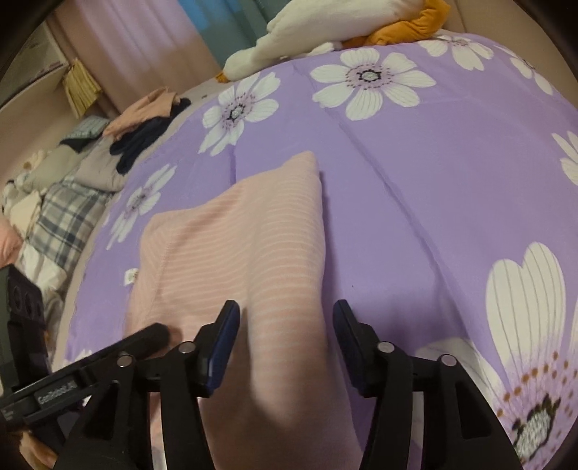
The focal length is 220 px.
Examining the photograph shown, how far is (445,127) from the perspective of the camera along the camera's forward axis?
192mm

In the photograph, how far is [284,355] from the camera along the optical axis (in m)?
0.084

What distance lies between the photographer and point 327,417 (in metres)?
0.069

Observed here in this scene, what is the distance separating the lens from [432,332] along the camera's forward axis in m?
0.104

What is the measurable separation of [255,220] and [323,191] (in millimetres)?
84

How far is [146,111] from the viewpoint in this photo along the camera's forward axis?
19.82 inches

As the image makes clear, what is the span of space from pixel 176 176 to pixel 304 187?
0.387m

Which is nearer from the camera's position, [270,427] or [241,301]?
[270,427]

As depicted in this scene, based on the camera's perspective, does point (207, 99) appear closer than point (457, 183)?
No

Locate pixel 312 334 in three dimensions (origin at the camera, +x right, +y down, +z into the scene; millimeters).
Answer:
(10, 37, 90)

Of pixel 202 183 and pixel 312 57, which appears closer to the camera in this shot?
pixel 202 183

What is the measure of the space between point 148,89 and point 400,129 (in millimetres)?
1550

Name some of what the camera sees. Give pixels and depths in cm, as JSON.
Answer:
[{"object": "purple bedspread", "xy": [415, 188], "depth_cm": 16.6}]

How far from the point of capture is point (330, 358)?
0.089 meters

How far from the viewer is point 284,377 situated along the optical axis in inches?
3.09

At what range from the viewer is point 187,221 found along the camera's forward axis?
0.173 metres

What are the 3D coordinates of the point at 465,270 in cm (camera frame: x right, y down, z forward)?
(11.8, 1.5, 11.3)

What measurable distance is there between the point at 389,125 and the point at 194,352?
301 millimetres
